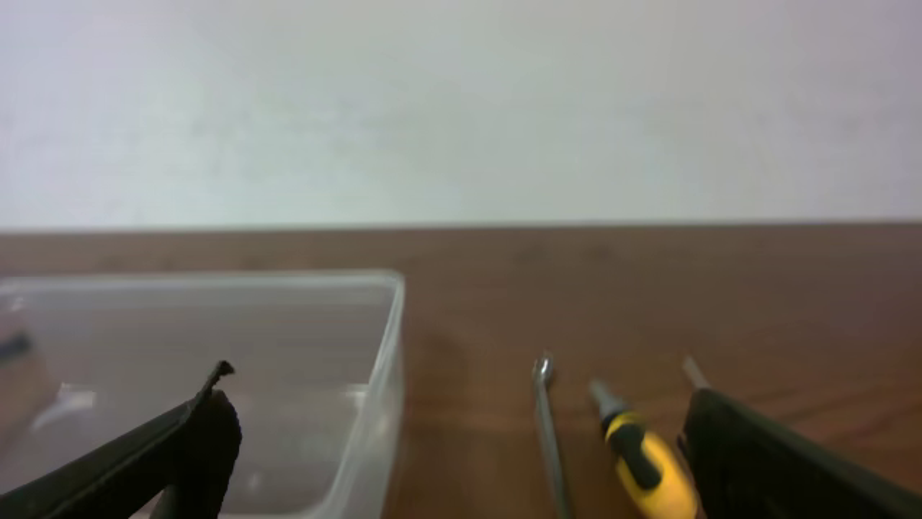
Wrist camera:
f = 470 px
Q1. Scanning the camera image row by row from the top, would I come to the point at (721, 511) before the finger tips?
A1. no

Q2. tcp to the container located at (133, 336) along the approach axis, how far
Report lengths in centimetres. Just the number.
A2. 21.8

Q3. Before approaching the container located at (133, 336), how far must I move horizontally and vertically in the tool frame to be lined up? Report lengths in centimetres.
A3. left: 24.4 and down: 12.7

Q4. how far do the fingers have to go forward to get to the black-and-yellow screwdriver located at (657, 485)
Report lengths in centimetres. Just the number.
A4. 10.2

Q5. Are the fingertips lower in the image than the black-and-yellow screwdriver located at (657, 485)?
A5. no

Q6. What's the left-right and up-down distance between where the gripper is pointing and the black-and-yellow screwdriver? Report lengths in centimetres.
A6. right: 10.5 and down: 14.0

